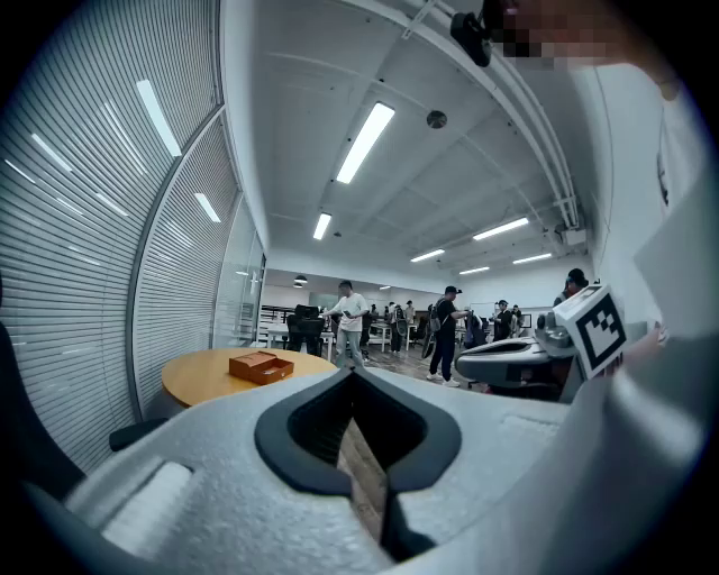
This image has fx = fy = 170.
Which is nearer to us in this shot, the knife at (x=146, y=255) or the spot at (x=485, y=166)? can't see any knife
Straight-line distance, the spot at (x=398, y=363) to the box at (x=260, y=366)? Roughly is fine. roughly 12 ft
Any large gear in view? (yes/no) no
